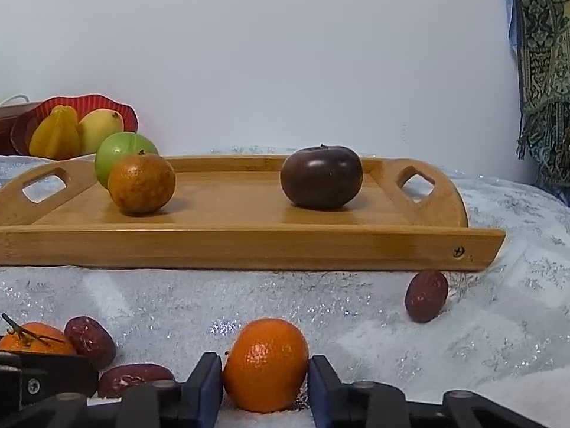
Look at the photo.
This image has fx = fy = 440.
> Sliding a ruler held flat across the picture from its top edge downward, which of the green fruit at 118,146 or the orange at 266,367 does the ruler reach first?
the green fruit
> In a horizontally flipped copy of this image, which side of the green fruit at 118,146 would the small dark fruit at 426,295 be on, left or right?
left
> If this photo were mirrored by mistake, on which side of the green fruit at 118,146 would the orange at 266,367 appear, left or right?
left
> Does the small dark fruit at 426,295 appear somewhere other than right of the photo's centre?
no
